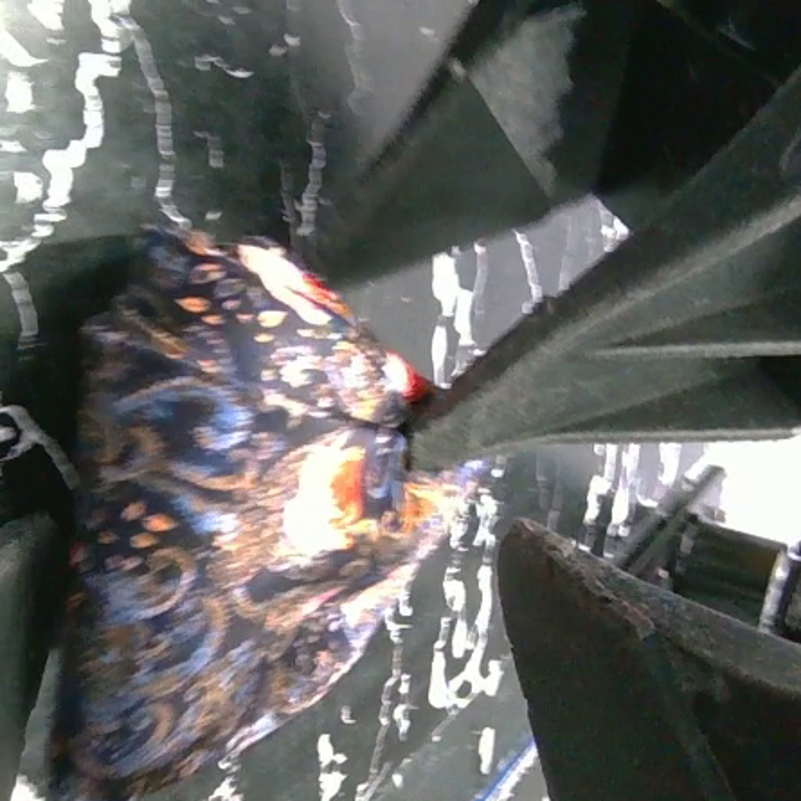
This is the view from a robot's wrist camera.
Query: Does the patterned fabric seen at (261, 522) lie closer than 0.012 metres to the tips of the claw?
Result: no
